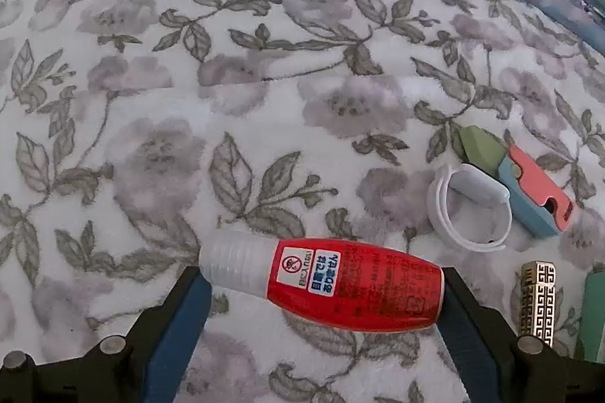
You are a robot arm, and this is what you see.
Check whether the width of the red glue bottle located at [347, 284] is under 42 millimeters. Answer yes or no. yes
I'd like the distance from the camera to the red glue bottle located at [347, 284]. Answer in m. Maybe 0.098 meters.
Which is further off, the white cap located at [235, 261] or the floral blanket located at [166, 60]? The more distant is the floral blanket.
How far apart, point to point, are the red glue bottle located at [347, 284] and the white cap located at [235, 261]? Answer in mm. I get 33 millimeters.
